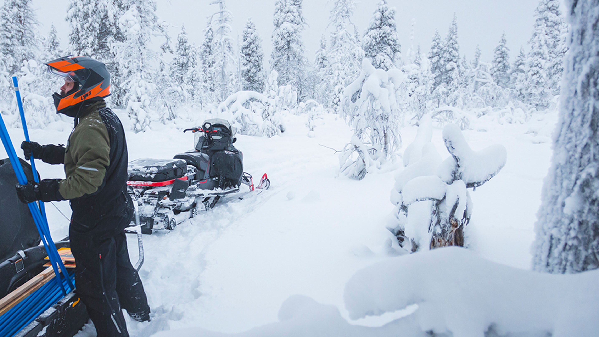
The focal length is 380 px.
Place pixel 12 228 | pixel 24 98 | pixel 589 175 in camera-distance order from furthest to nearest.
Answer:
1. pixel 24 98
2. pixel 12 228
3. pixel 589 175

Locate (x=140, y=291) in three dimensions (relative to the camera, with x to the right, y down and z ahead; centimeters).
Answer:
(-155, 118, 337)

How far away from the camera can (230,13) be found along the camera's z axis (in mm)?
27307

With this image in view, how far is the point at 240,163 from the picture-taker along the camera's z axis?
783 centimetres

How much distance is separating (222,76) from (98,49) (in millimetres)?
15039

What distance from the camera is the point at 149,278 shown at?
430 cm

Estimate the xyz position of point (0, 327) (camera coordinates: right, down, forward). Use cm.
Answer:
(-256, 135, 281)

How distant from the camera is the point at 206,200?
704 cm

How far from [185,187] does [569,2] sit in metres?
5.58

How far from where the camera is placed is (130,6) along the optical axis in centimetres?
1527

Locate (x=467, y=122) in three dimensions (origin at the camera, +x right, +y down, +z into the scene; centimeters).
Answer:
(630, -168, 1590)

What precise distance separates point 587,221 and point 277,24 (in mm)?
32591

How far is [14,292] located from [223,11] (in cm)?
2659

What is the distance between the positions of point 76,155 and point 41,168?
24.4 ft

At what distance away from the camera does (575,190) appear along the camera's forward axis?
1.28 metres

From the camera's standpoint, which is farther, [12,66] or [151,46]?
[12,66]

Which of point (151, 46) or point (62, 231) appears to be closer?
point (62, 231)

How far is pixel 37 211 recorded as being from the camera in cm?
349

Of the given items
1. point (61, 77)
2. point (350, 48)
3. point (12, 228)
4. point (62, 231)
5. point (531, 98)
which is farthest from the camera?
point (531, 98)

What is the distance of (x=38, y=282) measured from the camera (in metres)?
3.44

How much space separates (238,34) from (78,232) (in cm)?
5242

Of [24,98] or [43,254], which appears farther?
[24,98]

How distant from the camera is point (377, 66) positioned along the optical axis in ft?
68.4
